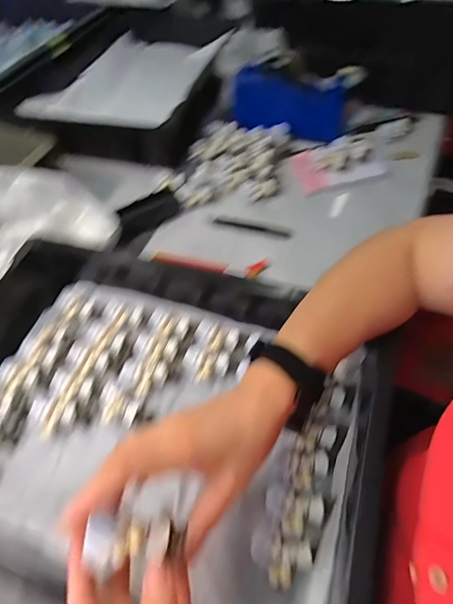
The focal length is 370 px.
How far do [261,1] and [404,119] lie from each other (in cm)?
32.1

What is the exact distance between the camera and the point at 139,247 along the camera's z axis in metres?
0.59

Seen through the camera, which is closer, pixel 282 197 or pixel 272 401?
pixel 272 401

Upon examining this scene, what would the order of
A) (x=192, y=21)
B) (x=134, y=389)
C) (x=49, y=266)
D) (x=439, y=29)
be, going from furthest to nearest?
(x=192, y=21) → (x=439, y=29) → (x=49, y=266) → (x=134, y=389)

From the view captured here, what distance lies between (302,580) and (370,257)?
0.27 m

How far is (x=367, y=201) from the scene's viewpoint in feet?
1.91

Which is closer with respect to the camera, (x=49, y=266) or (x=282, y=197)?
(x=49, y=266)

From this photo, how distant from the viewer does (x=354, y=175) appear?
576 millimetres

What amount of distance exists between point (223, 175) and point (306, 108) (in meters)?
0.19

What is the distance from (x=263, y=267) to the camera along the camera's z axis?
20.83 inches

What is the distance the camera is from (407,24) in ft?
1.68

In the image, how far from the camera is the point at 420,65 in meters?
0.63

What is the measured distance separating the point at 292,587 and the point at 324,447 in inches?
4.60

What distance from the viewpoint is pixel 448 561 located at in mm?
213

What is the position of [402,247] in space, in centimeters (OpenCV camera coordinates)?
(14.9, -4.7, 31.4)

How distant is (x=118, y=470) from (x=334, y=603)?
20.9cm

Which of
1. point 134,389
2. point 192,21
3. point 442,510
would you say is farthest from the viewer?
point 192,21

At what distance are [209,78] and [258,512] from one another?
2.336 feet

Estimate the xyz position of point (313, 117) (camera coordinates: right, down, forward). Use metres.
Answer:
(0.154, -0.325, 0.652)

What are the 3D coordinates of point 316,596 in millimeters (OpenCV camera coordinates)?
(71, 232, 292)

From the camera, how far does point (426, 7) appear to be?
1.544ft

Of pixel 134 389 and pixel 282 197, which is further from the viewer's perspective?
pixel 282 197

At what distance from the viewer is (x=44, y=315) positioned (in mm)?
474
